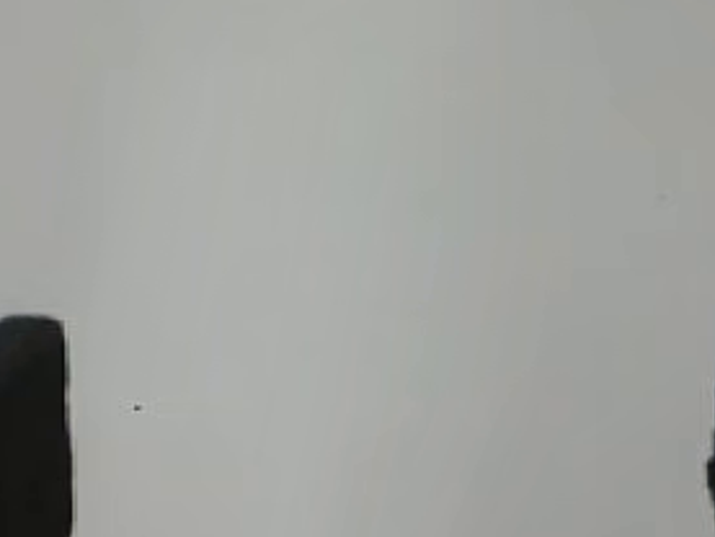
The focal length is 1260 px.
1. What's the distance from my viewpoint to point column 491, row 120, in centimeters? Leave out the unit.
41.7
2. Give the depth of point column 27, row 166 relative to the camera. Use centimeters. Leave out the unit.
40.4
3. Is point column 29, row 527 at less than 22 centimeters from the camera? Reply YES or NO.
YES
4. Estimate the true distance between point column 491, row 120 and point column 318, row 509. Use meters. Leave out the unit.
0.143
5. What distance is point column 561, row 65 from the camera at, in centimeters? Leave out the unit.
42.9
